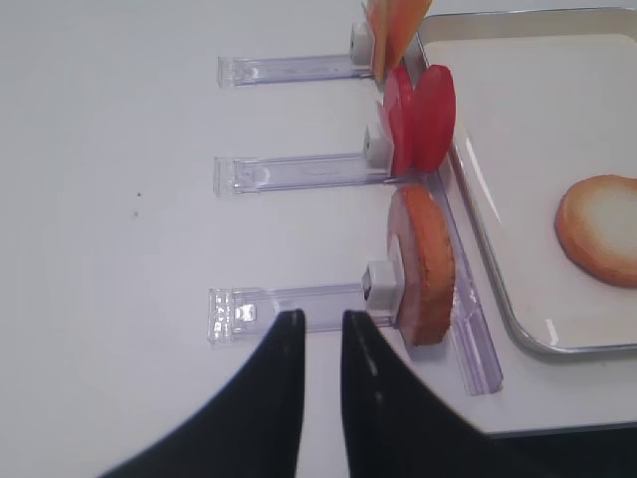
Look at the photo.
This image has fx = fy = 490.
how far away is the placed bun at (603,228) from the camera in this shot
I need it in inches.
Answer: 13.6 inches, roughly.
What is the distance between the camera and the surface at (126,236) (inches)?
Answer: Around 14.3 inches.
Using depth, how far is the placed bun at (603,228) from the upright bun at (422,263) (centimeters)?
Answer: Roughly 17.2 centimeters.
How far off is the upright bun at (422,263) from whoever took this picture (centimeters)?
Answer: Roughly 25.5 centimeters.
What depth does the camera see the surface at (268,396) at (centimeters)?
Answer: Estimated at 8.0 centimeters.
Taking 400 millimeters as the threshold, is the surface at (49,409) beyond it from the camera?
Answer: no
